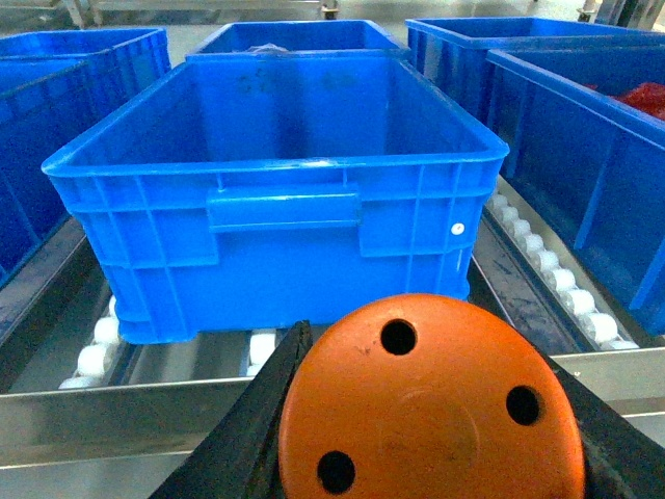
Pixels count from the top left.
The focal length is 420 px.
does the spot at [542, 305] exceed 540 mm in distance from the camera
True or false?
False.
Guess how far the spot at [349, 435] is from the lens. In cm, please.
6.3 cm.
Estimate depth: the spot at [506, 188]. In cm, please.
67.1 cm.
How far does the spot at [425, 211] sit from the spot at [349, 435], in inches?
10.0 in.
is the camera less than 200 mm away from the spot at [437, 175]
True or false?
False.
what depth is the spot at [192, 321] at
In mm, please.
350 mm.
